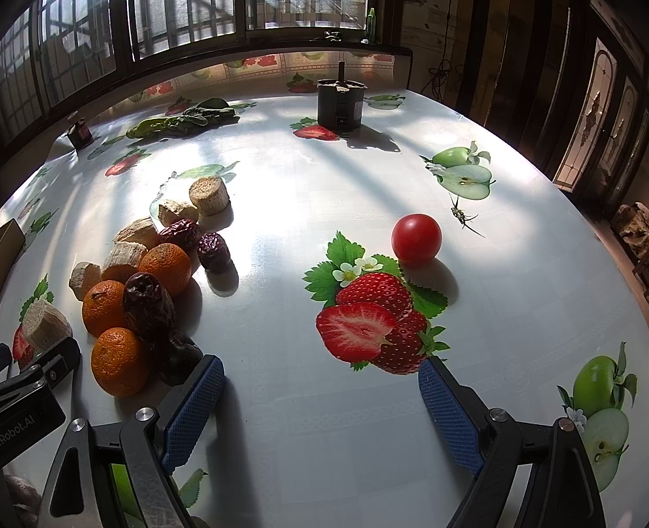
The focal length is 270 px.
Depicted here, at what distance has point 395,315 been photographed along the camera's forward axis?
0.132 metres

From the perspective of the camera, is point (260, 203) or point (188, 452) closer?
point (188, 452)

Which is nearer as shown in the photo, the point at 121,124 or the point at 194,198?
the point at 194,198

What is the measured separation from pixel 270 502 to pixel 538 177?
0.299m

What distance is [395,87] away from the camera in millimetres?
461

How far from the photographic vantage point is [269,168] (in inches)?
9.05

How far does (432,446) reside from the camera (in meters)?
0.088

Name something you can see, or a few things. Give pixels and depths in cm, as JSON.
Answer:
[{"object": "dark canister", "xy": [340, 102], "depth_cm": 27.7}, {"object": "red tomato", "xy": [416, 238], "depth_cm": 13.8}]

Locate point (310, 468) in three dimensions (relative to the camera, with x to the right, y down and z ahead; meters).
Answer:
(-0.005, 0.080, 0.083)

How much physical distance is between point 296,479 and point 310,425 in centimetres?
2.5

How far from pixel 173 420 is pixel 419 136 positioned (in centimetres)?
35.5

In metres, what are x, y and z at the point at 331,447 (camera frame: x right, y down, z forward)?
(0.003, 0.074, 0.090)

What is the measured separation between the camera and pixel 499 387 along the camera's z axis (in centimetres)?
10.4

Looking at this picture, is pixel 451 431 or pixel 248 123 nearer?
pixel 451 431

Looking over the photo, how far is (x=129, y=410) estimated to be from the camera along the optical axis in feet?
0.296

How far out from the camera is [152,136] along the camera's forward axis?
0.329 meters

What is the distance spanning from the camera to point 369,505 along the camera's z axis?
0.072 m
